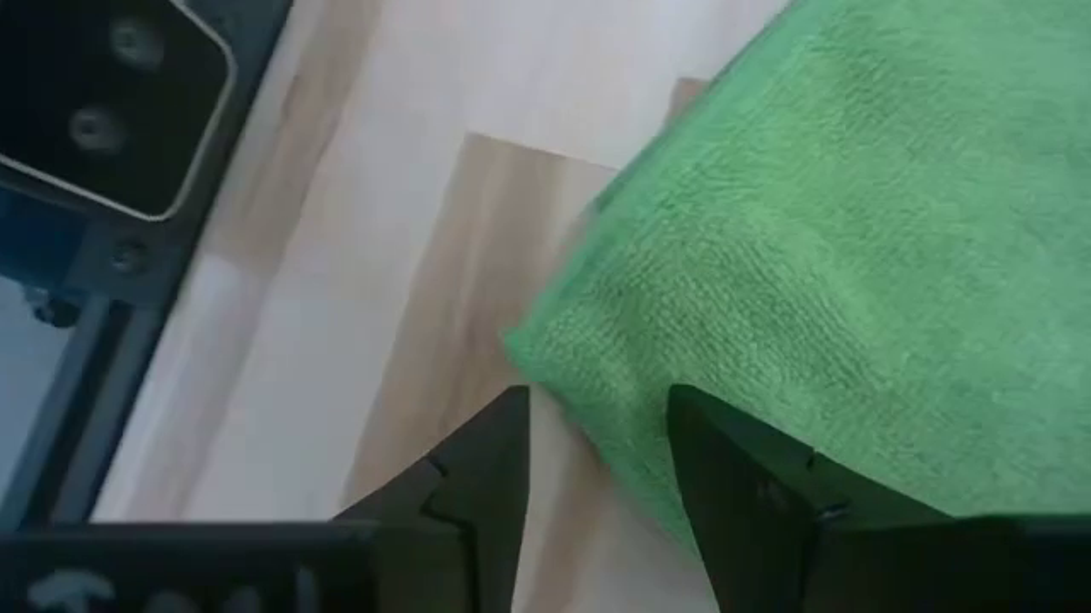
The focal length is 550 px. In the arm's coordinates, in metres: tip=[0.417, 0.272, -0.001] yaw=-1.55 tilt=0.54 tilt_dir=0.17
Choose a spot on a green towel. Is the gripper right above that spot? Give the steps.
Green towel: at (827, 269)
Where the gripper would land: (599, 403)
Error right in the image ≈ 0.047 m
Error up in the image ≈ 0.026 m
Image right, in the arm's axes = (cos(yaw), sin(yaw)) = (cos(-1.55), sin(-1.55)) = (0.021, -1.000)
Image up, in the arm's axes = (-sin(yaw), cos(yaw)) = (1.000, 0.021)
Move = error right × image right + error up × image up = 0.047 × (0.021, -1.000) + 0.026 × (1.000, 0.021) = (0.027, -0.046) m
Target = tip + move = (0.417, 0.272) + (0.027, -0.046) = (0.444, 0.226) m
Length of the move = √(0.027² + (-0.046)²) = 0.053 m
Lined up (within 0.02 m)? 0.053 ≥ 0.02, so no
